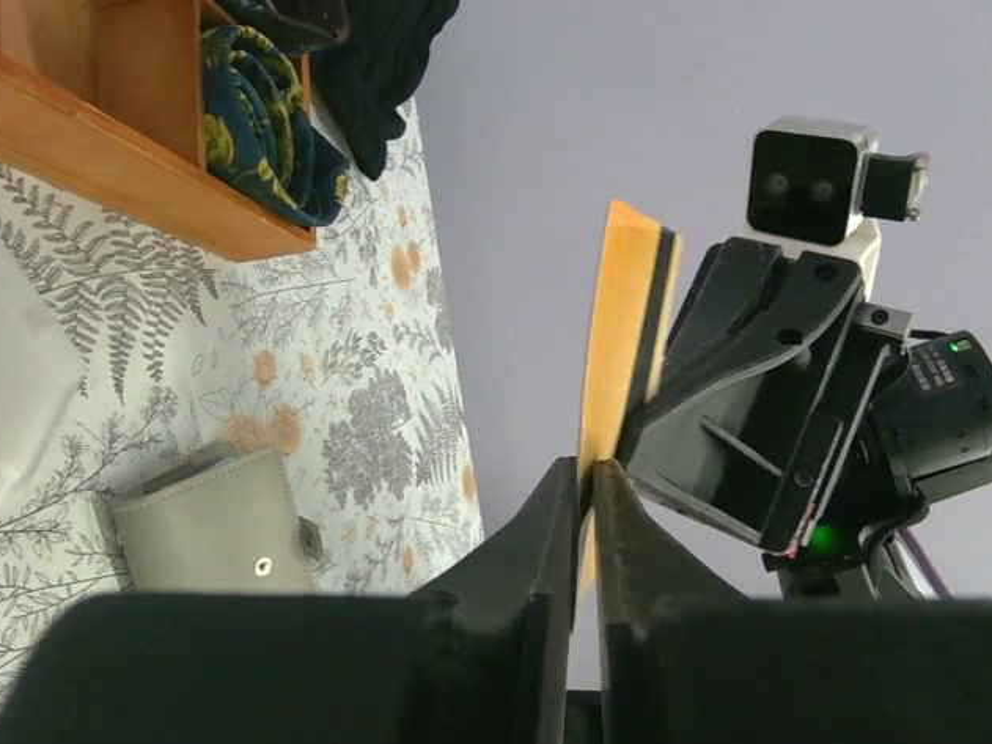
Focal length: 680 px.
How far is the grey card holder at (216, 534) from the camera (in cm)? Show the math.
True size: about 8.5 cm
Opposite edges: (112, 517), (305, 520)
Apparent size = sqrt((305 - 112)^2 + (520 - 517)^2) = 193 px
Depth = focal length * true size / apparent size = 680 * 8.5 / 193 = 29.9 cm
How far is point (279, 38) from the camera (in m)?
0.321
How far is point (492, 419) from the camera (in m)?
0.784
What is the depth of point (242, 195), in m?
0.301
